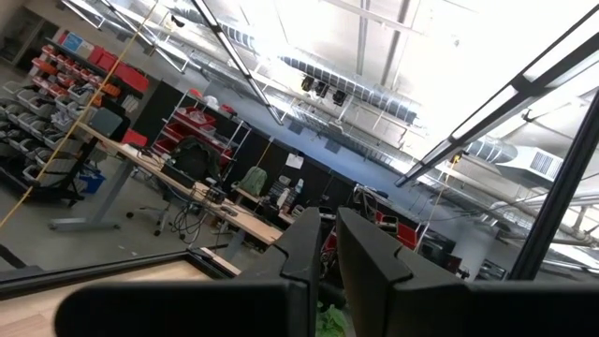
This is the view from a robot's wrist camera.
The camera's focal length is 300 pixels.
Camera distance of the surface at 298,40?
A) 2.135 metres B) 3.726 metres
B
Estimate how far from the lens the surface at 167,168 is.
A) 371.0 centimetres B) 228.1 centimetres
B
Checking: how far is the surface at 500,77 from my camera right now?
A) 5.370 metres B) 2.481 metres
B
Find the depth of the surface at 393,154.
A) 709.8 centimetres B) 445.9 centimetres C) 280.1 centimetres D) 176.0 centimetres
B
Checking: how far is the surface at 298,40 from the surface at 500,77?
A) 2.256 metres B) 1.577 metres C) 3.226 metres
A
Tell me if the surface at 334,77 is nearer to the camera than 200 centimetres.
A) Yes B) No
B
